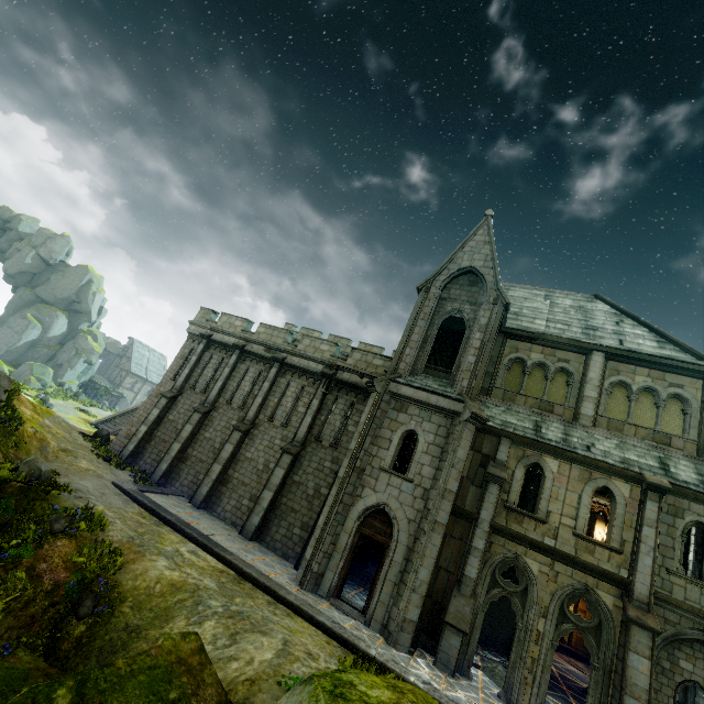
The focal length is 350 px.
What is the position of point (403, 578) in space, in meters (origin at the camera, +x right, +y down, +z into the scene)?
(1.84, 8.12, 12.64)

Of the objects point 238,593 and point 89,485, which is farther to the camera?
point 89,485

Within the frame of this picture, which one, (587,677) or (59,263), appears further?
(59,263)

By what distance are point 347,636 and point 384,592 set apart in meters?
2.44

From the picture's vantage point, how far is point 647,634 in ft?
34.6

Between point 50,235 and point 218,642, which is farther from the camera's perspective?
point 50,235

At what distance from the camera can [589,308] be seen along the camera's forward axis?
20.1 meters

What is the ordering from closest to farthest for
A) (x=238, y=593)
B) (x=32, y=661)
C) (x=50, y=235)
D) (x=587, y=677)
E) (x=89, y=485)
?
(x=32, y=661) < (x=238, y=593) < (x=89, y=485) < (x=587, y=677) < (x=50, y=235)

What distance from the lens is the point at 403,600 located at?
12.1m

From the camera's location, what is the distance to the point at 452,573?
13.1 metres

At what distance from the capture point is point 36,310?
51875mm

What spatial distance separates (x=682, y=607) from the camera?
1080 cm

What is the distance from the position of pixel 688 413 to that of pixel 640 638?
875 cm

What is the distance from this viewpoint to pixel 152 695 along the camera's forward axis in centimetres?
550

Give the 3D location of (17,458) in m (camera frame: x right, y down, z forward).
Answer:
(-12.53, 3.97, 13.17)

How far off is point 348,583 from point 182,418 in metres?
13.2

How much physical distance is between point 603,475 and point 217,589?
545 inches

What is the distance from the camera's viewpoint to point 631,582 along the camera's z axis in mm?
11328

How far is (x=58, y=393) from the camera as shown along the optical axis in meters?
44.1

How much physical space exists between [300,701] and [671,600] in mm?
14233

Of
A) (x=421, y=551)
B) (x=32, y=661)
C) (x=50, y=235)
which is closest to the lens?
(x=32, y=661)

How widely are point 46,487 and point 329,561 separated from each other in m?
9.97

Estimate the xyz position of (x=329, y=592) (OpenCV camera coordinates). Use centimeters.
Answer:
(-84, 899, 1317)
